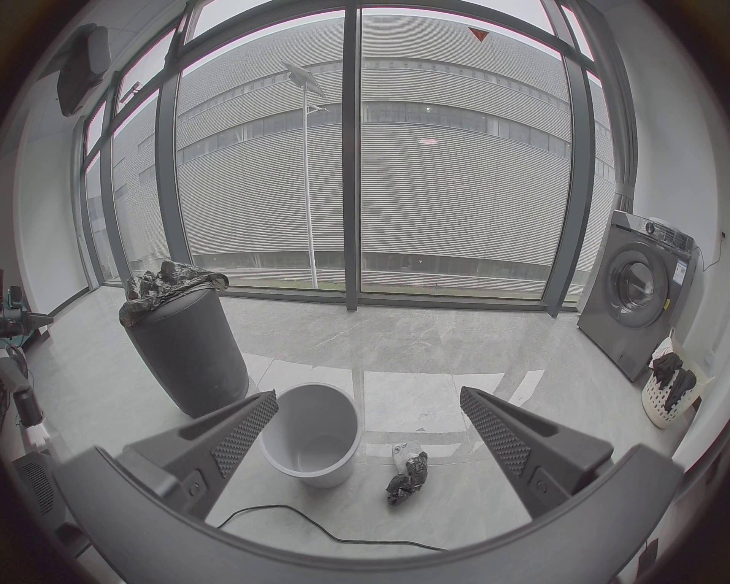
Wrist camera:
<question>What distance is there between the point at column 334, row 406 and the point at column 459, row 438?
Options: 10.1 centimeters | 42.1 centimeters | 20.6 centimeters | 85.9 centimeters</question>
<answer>42.1 centimeters</answer>
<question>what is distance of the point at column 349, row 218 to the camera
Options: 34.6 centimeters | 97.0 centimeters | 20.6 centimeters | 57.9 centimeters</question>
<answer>97.0 centimeters</answer>
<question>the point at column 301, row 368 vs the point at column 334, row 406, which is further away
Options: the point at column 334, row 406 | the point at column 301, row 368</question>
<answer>the point at column 301, row 368</answer>
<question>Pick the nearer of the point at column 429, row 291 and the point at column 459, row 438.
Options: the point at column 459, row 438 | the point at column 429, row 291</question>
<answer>the point at column 459, row 438</answer>
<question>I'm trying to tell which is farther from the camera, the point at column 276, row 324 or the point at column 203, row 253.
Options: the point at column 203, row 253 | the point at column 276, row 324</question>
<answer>the point at column 203, row 253</answer>
